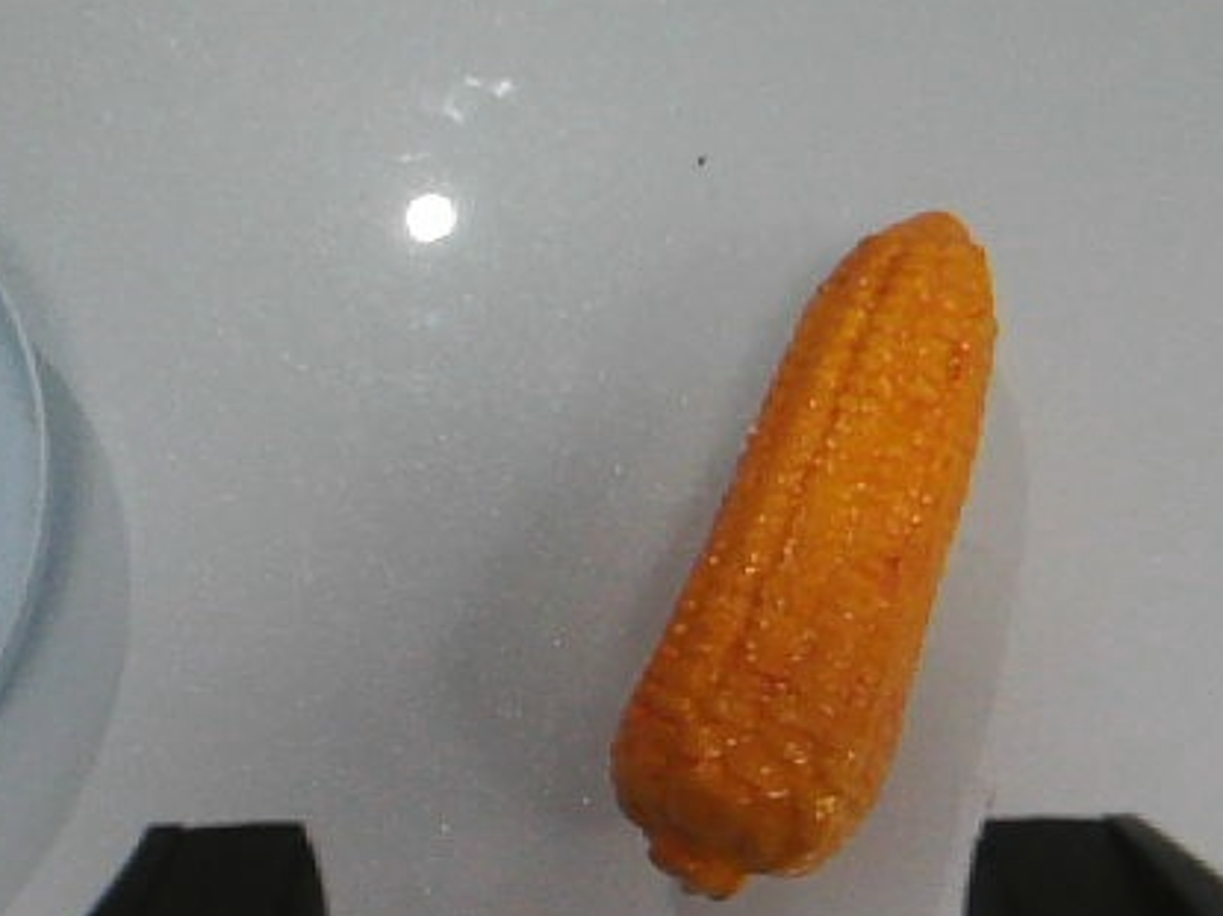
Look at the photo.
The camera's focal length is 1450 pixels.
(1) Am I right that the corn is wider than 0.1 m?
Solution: nope
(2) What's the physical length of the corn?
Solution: Around 0.133 m, longest side.
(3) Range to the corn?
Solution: That's 0.239 m.
